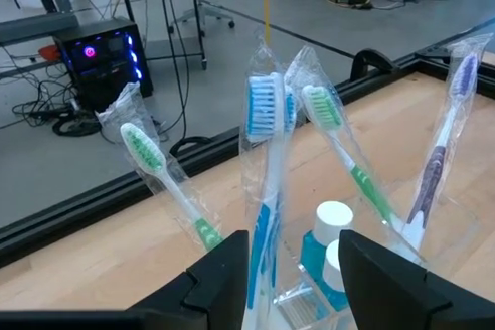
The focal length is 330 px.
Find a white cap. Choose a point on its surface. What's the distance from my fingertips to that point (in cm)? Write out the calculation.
Where the fingertips would meet: pixel (292, 241), depth: about 11.0 cm
White cap: pixel (334, 214), depth: about 19.4 cm
Forward = object depth - fingertip depth = 19.4 - 11.0 = 8.4 cm
Right of the fingertips: about 3.3 cm
Down from the fingertips: about -0.1 cm
Total distance = sqrt(forward^2 + right^2 + down^2) = sqrt(8.4^2 + 3.3^2 + (-0.1)^2) = 9.0 cm
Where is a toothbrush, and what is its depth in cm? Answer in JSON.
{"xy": [146, 154], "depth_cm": 16.7}
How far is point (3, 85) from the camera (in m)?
2.453
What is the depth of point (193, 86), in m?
2.352
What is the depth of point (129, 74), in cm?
216.8
